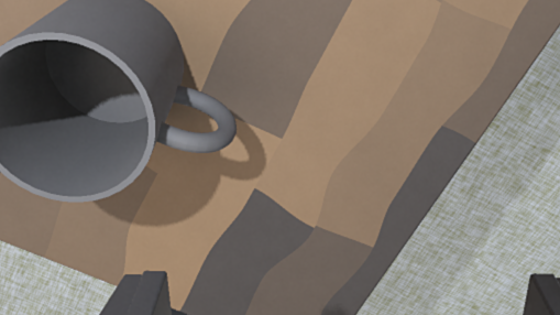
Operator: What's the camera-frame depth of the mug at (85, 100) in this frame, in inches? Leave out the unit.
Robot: 15.2
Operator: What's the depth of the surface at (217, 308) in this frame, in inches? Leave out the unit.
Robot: 18.0
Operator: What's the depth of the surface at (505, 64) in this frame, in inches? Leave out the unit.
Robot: 15.0
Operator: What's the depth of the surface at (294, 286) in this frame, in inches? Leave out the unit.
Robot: 17.7
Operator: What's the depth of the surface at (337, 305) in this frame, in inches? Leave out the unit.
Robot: 17.9
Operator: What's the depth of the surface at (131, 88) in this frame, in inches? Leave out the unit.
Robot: 15.1
